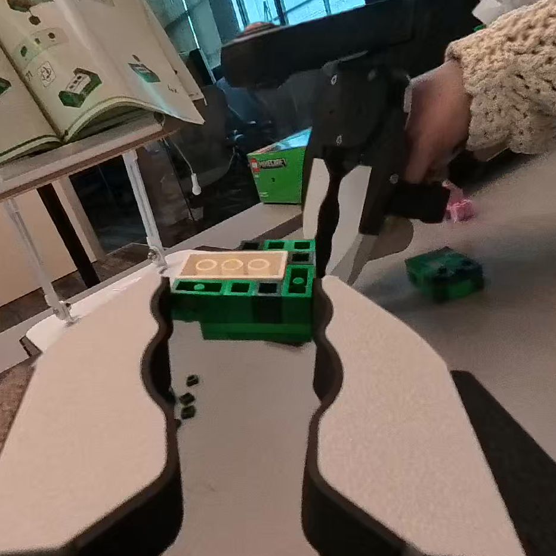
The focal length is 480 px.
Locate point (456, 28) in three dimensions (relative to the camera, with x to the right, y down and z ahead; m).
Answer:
(0.514, -0.727, 1.533)

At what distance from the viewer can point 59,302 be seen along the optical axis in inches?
18.92

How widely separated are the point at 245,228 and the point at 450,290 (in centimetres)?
37.1

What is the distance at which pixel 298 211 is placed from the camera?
65.2cm

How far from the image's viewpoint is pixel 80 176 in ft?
12.262

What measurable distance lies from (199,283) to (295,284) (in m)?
0.027

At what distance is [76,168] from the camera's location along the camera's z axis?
1.499ft

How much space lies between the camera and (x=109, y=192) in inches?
156.69

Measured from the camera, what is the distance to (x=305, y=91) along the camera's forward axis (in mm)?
3756

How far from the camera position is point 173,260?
0.605 meters

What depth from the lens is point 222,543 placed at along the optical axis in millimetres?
192

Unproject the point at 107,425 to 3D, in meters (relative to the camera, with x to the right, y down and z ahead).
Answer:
(-0.029, 0.025, 0.076)

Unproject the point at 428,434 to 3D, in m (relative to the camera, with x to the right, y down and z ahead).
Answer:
(0.024, 0.026, 0.080)

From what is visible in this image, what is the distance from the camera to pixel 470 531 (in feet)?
0.213
